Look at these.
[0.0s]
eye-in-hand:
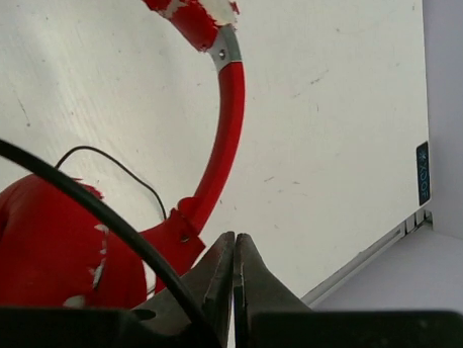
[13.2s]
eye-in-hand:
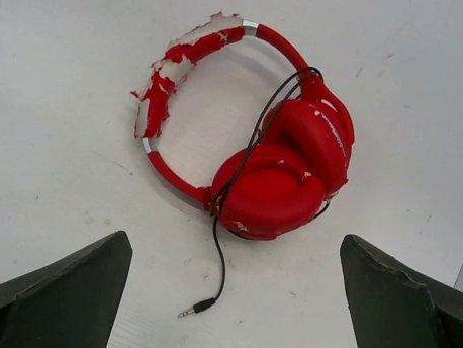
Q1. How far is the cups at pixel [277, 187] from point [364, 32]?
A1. 22.9 centimeters

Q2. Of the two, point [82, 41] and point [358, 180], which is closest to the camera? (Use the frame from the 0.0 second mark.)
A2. point [82, 41]

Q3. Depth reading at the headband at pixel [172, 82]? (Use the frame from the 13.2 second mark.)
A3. 35.6 centimeters

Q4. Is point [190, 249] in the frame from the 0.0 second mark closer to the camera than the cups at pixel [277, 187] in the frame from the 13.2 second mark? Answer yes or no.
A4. yes

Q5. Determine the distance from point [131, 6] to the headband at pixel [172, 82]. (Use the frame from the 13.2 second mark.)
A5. 10.8 centimeters

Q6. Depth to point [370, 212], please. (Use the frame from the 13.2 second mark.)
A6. 38.9 centimeters

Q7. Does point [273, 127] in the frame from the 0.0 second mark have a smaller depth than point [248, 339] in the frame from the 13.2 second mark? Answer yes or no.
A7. no

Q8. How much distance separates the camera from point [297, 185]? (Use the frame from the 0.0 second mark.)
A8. 50.0 centimeters

